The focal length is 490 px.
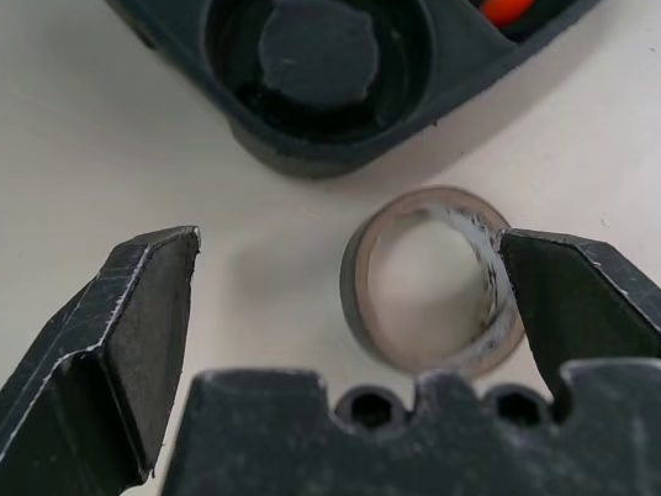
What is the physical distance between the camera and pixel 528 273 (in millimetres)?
95

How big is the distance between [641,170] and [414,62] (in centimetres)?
8.2

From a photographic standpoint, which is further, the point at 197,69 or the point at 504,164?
the point at 504,164

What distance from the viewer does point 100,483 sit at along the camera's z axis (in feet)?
0.205

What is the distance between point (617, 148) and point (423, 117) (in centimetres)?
7.6

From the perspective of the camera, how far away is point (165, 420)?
77 mm

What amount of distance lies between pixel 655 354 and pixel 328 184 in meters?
0.086

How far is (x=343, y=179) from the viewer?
0.435 feet

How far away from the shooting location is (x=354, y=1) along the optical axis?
0.123m

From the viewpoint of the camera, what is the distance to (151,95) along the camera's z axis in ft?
0.419

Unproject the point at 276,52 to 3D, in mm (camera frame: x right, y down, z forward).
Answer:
(-13, -47, 116)

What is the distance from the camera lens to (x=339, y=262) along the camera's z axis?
131 millimetres

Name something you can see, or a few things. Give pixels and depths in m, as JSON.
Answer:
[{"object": "tape roll", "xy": [435, 297], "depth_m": 0.127}]

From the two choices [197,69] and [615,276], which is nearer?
[615,276]

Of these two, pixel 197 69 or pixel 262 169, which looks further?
pixel 262 169

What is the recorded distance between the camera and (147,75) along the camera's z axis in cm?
12.8

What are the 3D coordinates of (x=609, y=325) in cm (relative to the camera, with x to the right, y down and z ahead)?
(4.0, 1.1, 7.1)

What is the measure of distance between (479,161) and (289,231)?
0.191ft
